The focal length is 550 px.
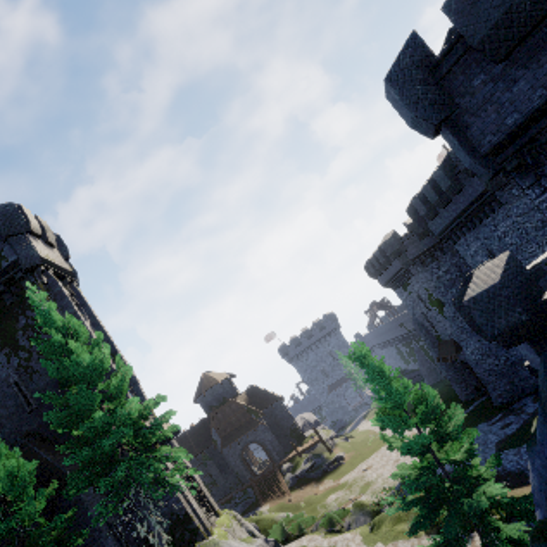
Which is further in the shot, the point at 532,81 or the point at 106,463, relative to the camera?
the point at 106,463

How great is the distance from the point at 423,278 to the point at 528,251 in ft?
59.6

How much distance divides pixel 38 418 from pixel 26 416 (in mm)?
663

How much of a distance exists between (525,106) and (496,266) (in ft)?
14.5

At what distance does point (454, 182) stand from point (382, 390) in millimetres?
16471

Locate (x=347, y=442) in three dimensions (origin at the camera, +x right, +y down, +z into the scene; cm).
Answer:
(854, 2067, 6613)

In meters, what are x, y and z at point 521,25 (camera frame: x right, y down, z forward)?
(4.97, -4.99, 12.91)

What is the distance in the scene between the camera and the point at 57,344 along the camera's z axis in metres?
20.6

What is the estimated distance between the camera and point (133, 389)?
101 feet

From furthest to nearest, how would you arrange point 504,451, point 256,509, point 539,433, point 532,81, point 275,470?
1. point 275,470
2. point 256,509
3. point 504,451
4. point 539,433
5. point 532,81

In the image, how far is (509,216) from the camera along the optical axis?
32.7m

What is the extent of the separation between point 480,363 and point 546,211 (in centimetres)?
3697

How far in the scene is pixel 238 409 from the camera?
64.0 metres

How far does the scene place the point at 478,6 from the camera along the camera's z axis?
13.2m

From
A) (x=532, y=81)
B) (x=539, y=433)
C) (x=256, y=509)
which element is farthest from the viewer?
(x=256, y=509)

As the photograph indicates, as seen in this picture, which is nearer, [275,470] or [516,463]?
[516,463]

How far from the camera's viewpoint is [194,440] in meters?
66.6

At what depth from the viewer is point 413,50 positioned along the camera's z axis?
15.2 metres

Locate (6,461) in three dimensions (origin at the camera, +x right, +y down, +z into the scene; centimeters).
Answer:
(-1011, 712, 1899)

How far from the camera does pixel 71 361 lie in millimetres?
21359

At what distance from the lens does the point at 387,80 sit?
15275 mm

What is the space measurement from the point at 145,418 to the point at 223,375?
4853 cm

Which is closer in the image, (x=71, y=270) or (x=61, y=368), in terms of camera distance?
(x=61, y=368)
